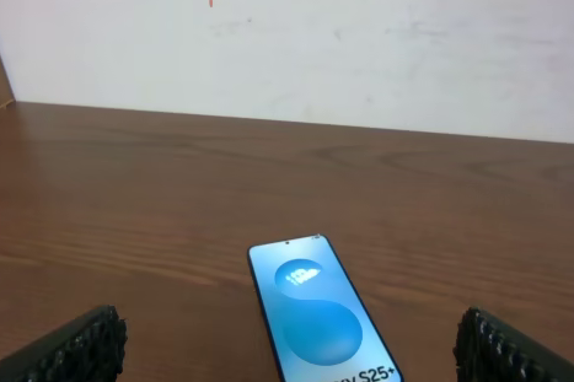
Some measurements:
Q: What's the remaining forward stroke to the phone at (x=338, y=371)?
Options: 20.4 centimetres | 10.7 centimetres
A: 10.7 centimetres
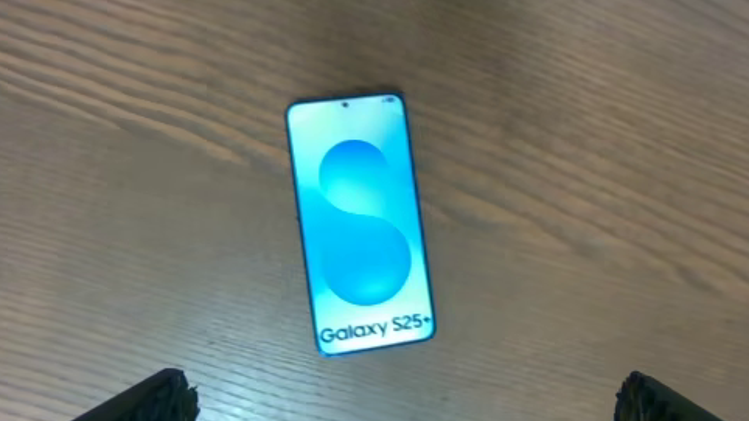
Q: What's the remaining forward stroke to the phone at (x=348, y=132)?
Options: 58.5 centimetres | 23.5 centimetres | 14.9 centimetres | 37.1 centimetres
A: 23.5 centimetres
